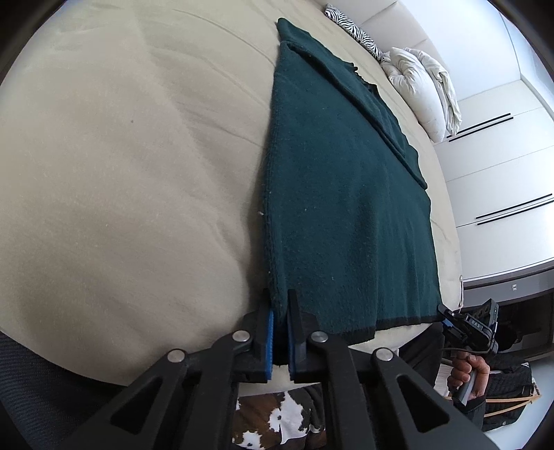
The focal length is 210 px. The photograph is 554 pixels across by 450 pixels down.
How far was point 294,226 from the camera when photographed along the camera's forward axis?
13.3 centimetres

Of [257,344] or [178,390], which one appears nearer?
[178,390]

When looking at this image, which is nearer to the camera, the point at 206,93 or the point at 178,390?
the point at 178,390

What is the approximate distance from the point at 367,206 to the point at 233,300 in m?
0.15

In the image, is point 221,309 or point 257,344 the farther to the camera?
point 221,309

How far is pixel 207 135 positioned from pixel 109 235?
0.07m

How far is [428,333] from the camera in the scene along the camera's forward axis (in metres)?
0.29

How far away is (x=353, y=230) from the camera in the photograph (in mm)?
167

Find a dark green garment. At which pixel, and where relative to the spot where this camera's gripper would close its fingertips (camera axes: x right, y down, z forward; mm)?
[346,193], offset (59, -74, 42)

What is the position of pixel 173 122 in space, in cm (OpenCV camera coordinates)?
(-5.6, -6.4, 9.2)

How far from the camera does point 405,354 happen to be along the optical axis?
0.28m

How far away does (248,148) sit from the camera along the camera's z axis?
0.396ft

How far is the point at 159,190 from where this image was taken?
0.09 meters

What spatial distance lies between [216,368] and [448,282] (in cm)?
63.8

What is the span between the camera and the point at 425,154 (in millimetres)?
653

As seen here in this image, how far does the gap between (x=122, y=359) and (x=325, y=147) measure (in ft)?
0.65

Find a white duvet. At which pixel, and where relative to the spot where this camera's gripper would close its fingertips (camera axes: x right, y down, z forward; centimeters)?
(422, 86), offset (76.9, -84.8, 57.6)

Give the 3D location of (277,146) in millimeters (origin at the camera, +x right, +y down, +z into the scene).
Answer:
(0, -61, 130)

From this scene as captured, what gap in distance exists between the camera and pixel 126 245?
0.07 meters

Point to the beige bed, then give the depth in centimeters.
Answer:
(121, 172), 7.3 centimeters

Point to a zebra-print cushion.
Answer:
[356,31]
